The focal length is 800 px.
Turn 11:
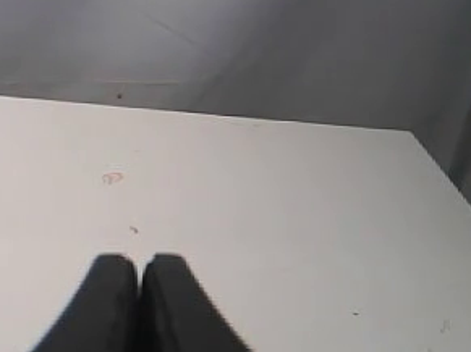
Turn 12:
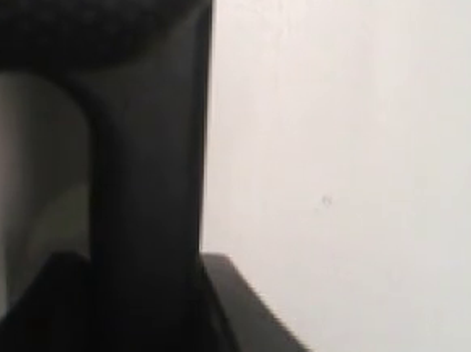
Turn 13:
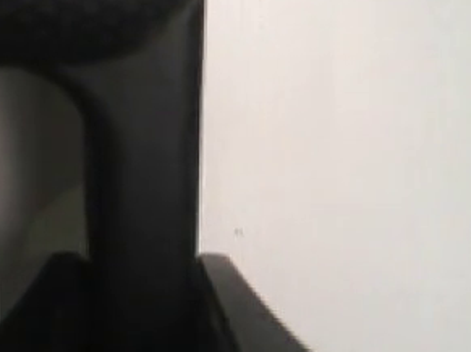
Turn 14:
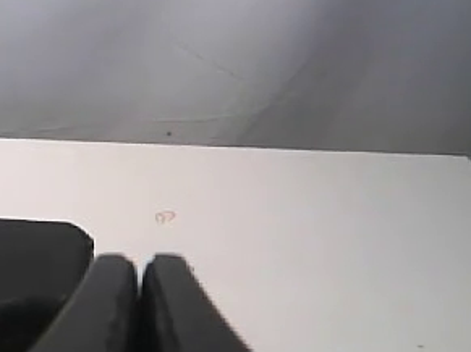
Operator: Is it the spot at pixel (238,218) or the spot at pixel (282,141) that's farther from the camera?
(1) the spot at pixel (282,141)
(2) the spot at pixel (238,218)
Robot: (1)
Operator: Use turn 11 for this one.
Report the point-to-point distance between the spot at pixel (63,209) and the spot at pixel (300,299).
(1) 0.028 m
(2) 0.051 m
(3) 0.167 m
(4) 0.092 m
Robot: (3)
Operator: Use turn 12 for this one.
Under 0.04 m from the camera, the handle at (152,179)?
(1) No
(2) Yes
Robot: (1)
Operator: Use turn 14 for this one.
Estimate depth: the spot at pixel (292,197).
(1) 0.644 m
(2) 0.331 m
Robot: (1)
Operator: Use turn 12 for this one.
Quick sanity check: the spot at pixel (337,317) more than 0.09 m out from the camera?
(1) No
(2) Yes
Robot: (2)
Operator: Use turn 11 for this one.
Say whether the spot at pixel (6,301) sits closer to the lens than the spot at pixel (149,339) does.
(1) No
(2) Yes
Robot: (1)
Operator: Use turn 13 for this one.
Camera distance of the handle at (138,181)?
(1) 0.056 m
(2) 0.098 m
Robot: (2)
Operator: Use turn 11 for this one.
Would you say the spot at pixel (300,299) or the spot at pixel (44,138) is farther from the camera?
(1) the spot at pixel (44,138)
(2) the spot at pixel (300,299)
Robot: (1)
